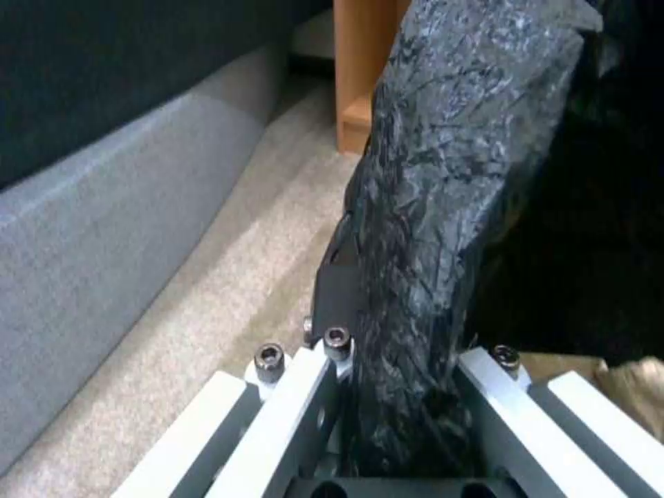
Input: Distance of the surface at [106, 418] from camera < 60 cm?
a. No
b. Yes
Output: b
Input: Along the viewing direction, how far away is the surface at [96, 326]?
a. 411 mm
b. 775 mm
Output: a
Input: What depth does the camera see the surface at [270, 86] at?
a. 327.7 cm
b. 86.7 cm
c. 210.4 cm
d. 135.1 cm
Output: b
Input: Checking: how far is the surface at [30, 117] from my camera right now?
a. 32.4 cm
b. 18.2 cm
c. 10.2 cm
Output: a
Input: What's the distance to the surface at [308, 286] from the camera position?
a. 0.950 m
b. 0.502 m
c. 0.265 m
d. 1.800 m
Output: b
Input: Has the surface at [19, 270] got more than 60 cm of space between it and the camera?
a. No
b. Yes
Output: a
